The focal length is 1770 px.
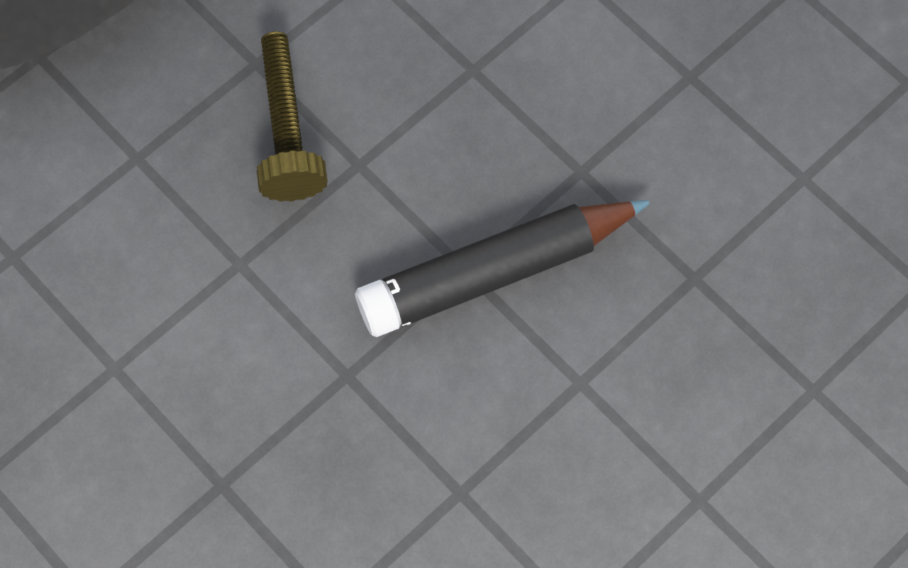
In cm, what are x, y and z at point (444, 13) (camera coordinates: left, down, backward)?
(0.3, -8.0, -52.0)

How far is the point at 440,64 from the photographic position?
0.514m

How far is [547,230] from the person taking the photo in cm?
47.9

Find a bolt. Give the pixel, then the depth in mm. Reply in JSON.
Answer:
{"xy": [289, 159], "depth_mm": 482}

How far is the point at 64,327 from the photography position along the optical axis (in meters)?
0.483

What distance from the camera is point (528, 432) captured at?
0.473 m

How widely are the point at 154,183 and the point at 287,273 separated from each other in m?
0.047

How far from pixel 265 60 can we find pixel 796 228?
15.7 centimetres

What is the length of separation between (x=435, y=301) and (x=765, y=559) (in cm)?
11.0

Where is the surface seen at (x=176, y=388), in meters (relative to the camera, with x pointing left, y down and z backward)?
(0.075, 0.028, -0.477)

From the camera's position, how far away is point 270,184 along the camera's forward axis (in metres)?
0.485

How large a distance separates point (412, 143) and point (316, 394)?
0.080 m

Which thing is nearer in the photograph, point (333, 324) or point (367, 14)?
point (333, 324)

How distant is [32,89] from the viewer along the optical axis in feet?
1.674

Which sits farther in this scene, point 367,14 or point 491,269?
point 367,14

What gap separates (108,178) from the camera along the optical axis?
50.0 centimetres

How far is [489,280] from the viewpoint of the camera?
1.566 feet
